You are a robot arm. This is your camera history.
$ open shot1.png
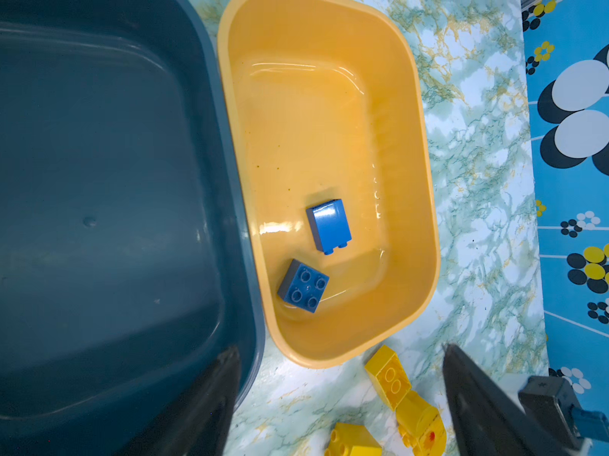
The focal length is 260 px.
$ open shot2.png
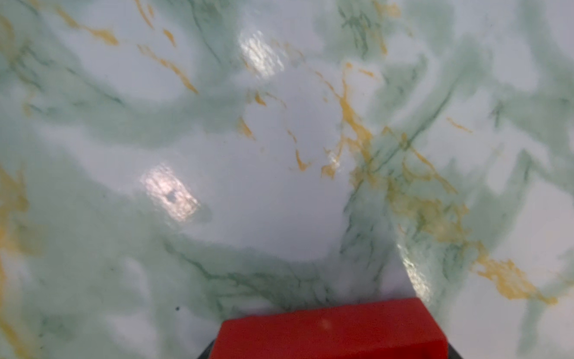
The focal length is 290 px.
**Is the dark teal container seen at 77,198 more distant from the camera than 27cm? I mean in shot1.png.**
no

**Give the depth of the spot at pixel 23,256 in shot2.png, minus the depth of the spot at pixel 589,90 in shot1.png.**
-25.7cm

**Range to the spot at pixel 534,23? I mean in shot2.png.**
about 7.7cm

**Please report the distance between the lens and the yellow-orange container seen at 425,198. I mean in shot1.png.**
about 21.9cm

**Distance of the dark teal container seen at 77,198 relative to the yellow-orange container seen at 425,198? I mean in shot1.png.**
about 25.3cm

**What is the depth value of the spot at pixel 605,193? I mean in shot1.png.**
about 36.4cm

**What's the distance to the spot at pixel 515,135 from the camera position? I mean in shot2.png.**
about 8.3cm

